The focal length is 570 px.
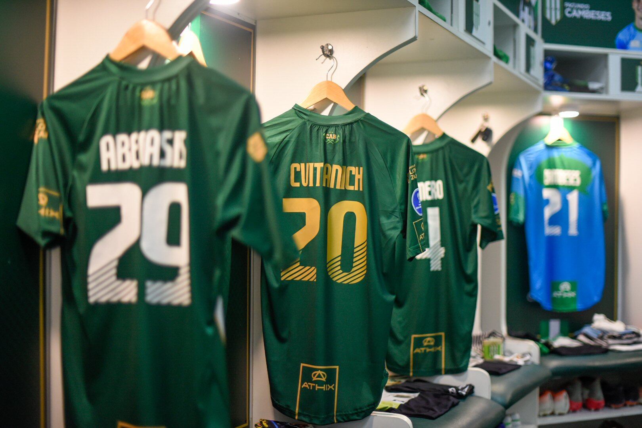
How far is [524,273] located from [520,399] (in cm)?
130

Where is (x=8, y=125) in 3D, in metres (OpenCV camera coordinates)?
(-0.72, -0.20, 1.30)

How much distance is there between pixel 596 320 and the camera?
4.19 meters

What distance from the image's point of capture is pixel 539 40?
12.1ft

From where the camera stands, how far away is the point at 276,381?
1892mm

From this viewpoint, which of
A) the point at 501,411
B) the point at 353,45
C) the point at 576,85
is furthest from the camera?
the point at 576,85

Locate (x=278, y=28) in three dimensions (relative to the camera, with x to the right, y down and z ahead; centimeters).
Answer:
(-15, -67, 205)

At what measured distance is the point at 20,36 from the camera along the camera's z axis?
1.34m

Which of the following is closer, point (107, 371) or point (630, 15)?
point (107, 371)

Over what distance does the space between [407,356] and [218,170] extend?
172cm

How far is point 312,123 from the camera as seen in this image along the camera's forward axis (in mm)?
1923

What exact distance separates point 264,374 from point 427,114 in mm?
1484

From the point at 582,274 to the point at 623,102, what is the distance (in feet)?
4.15

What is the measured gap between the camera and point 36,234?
1.25 meters

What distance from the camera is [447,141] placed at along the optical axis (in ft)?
9.18

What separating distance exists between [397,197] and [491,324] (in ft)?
7.67

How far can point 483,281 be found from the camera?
3.94m

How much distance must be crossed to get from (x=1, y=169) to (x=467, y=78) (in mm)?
2180

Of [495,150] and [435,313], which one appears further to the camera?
[495,150]

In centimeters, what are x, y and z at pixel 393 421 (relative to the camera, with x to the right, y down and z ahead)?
(25, 71, 193)

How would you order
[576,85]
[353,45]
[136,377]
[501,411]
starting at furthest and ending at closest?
1. [576,85]
2. [501,411]
3. [353,45]
4. [136,377]

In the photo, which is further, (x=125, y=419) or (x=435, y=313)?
(x=435, y=313)

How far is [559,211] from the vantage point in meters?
4.01
